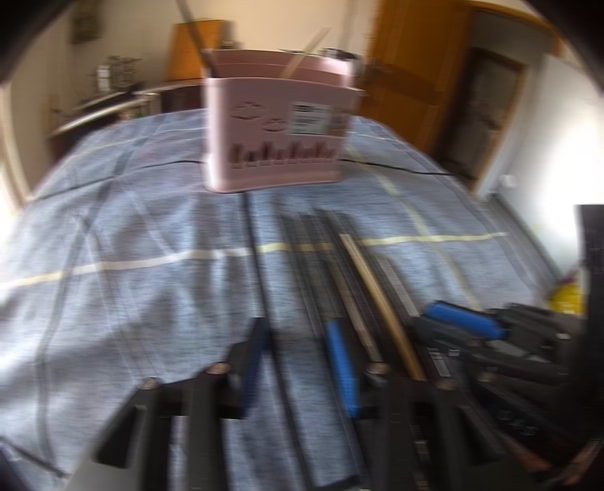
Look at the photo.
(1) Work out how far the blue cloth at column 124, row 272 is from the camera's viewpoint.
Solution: 5.1 inches
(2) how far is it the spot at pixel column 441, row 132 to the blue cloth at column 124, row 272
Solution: 132.3 inches
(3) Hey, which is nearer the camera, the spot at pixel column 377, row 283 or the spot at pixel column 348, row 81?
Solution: the spot at pixel column 377, row 283
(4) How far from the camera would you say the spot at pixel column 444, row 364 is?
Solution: 4.9 inches
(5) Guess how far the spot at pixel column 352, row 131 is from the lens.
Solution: 16.1 inches
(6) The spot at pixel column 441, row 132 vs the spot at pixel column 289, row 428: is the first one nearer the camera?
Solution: nope
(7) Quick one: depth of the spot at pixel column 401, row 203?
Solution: 9.4 inches
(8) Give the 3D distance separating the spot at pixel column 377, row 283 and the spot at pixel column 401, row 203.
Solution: 5.0 inches
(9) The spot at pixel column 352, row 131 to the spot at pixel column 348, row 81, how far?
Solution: 9.3 inches
